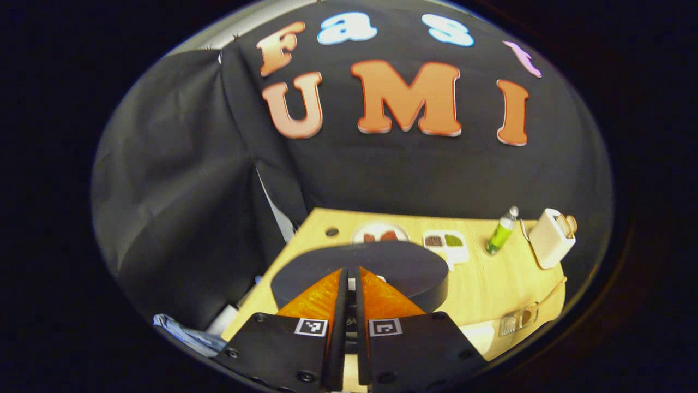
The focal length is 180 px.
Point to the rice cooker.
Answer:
(381, 261)

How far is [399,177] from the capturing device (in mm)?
662

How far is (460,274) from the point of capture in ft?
1.374

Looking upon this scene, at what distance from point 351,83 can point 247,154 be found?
2.363ft

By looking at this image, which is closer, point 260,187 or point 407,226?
point 407,226

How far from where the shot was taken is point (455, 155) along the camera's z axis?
1.735ft

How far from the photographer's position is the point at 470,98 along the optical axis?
15.00 inches

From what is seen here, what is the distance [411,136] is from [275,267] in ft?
2.335

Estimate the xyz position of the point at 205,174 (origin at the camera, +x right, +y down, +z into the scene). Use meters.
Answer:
(-0.665, -0.122, 0.589)

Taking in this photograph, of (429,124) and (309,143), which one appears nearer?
(429,124)

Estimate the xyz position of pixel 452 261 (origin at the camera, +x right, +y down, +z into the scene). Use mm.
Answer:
(334, 235, 462)

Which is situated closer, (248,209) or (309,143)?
(309,143)

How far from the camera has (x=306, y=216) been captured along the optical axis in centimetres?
115.6

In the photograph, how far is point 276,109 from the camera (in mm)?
660

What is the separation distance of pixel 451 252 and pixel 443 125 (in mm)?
489

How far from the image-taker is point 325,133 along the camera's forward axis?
2.160 ft

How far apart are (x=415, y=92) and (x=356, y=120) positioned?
0.800 feet

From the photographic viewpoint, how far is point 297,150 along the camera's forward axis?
2.539 ft
